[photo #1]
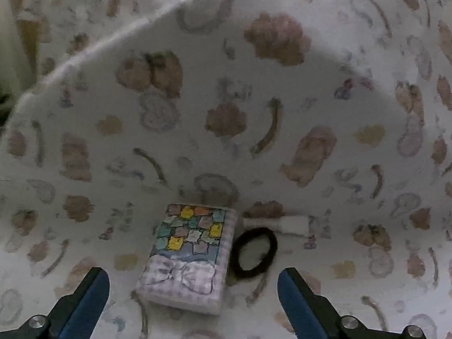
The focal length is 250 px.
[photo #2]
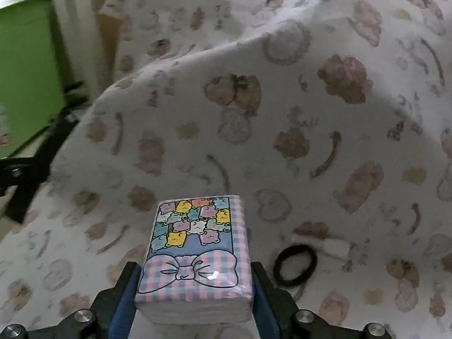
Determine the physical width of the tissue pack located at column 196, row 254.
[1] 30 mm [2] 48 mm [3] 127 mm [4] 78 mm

2

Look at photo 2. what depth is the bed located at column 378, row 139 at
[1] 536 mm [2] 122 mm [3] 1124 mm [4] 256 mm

2

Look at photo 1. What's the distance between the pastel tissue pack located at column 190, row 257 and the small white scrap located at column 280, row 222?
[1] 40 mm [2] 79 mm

2

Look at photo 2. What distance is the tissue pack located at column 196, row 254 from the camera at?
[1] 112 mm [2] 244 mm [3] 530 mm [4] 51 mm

1

